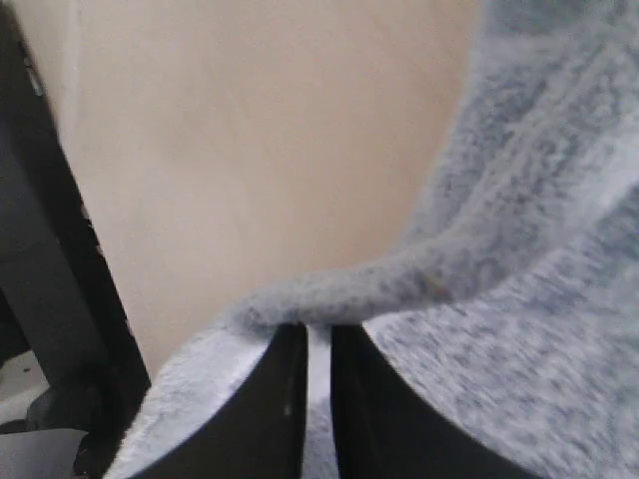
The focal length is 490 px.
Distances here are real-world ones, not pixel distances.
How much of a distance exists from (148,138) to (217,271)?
0.072 m

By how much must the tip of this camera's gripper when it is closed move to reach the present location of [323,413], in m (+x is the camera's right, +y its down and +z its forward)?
(0.002, 0.031, 0.040)

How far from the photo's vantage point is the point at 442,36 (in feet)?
0.424

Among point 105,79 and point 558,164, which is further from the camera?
point 105,79

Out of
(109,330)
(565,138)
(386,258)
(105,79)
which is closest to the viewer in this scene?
(565,138)

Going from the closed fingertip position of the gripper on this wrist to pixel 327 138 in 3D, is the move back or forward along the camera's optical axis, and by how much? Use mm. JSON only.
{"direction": "forward", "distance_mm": 35}

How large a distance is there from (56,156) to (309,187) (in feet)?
0.666

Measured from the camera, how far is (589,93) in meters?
0.110

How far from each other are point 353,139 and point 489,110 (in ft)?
0.134

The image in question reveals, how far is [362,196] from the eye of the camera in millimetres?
148

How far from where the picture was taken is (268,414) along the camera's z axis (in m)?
0.075

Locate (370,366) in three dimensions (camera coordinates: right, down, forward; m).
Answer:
(0.010, 0.027, 0.091)

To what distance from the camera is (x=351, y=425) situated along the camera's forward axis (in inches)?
3.32

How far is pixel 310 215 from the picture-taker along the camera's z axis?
162 millimetres

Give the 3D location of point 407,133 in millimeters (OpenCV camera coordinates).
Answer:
(25, -24, 137)

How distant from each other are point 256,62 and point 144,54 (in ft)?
0.235

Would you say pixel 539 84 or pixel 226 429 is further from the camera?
pixel 539 84

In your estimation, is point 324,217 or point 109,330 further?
point 109,330

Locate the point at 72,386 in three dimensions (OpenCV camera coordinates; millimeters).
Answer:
(-183, 125, 371)

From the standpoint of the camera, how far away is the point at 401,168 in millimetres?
139

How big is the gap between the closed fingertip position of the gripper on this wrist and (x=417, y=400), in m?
0.042

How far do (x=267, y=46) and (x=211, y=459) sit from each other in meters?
0.140

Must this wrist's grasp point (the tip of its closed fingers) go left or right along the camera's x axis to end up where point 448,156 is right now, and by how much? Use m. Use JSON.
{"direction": "right", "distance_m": 0.035}

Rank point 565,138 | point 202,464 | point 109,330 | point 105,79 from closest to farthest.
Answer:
point 202,464 < point 565,138 < point 105,79 < point 109,330

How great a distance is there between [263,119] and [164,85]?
62mm

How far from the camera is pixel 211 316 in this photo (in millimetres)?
198

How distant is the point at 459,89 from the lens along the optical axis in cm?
12.7
